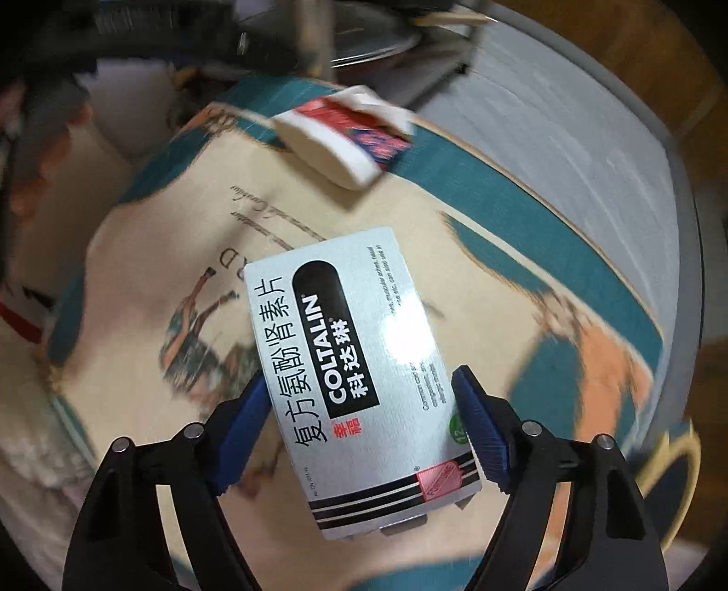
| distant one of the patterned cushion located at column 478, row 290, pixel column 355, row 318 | patterned cushion located at column 478, row 290 |
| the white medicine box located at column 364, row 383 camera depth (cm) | 10.4 |
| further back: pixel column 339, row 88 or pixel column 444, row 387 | pixel column 339, row 88 |
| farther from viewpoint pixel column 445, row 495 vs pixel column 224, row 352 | pixel column 224, row 352 |
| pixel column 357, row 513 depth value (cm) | 8.8 |
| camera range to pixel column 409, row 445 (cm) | 9.7 |
